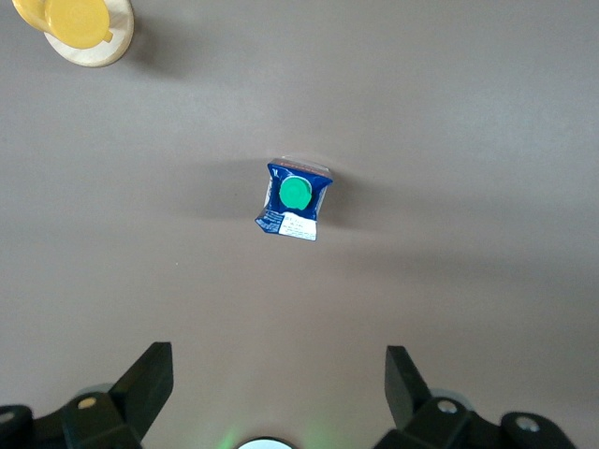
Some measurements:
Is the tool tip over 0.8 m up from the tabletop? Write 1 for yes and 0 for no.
0
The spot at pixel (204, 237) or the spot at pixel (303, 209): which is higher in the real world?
spot at pixel (303, 209)
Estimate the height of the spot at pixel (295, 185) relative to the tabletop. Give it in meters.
0.203
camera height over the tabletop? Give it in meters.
0.571
